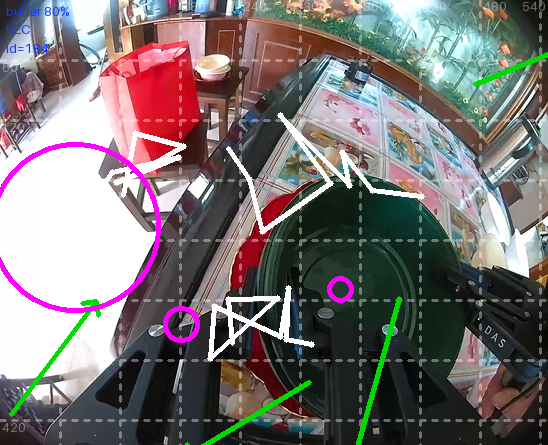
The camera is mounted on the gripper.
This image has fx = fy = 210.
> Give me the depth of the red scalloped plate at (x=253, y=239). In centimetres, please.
14.5
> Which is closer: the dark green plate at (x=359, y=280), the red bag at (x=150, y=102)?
dark green plate
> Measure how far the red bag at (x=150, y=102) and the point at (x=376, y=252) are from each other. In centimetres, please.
47.2
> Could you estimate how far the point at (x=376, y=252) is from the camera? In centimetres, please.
17.4
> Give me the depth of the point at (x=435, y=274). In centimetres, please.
14.3
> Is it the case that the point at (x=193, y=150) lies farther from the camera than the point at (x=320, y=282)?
yep
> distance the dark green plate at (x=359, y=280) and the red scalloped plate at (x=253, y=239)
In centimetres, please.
9.6
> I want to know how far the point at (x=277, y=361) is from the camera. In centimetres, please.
8.2
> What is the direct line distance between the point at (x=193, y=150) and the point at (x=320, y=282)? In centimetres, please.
53.9
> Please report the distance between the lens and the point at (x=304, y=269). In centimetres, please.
15.7
